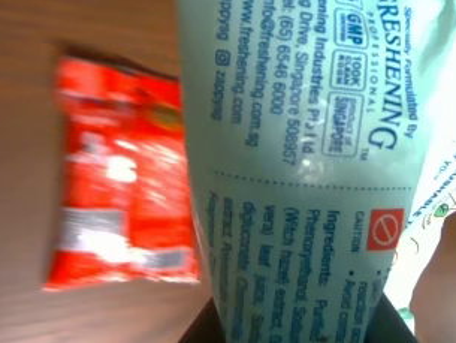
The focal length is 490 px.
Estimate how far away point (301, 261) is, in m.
0.063
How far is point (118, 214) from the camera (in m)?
0.356
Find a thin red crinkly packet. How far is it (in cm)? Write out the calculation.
Location: (127, 234)
Endpoints: (121, 65), (121, 280)
Size in pixels = 280 - 65 = 215 px
Physical size: about 16.3 cm
Distance = focal length * physical size / size in pixels = 490 * 16.3 / 215 = 37.1 cm
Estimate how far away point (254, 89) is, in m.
0.063
